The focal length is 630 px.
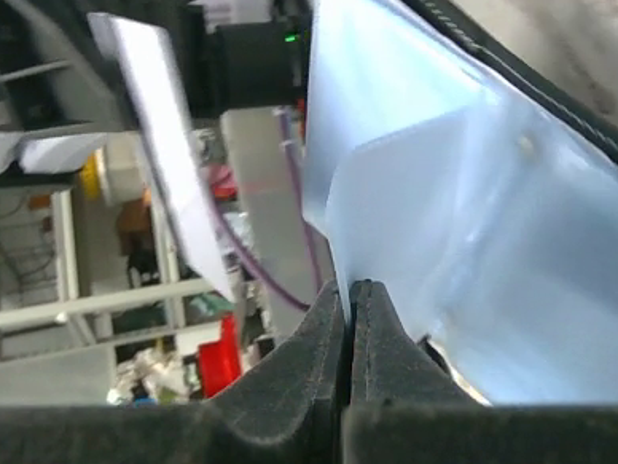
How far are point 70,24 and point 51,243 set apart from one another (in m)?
2.32

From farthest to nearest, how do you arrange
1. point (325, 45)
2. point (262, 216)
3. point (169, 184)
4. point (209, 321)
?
point (209, 321) → point (262, 216) → point (169, 184) → point (325, 45)

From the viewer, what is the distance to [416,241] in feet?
0.49

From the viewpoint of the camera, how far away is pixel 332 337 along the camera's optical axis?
106 millimetres

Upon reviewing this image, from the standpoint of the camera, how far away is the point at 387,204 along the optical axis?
143 millimetres

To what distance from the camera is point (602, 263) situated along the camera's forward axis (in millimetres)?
124

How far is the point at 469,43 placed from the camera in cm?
13.9

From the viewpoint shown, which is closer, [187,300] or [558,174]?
[558,174]

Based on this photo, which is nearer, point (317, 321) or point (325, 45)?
point (317, 321)

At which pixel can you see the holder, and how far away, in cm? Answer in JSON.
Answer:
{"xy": [508, 208], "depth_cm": 13.3}

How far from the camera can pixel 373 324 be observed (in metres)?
0.11

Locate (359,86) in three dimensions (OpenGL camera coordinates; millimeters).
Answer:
(13, 37, -160)

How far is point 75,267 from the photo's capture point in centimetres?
212.7

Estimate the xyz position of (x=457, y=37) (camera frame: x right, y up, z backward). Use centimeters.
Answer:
(3.5, 4.5, -14.1)

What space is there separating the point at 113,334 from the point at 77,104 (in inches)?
94.62

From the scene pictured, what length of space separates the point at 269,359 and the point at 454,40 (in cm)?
8.8

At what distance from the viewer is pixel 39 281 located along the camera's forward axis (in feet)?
7.81

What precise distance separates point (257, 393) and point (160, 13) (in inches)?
14.79
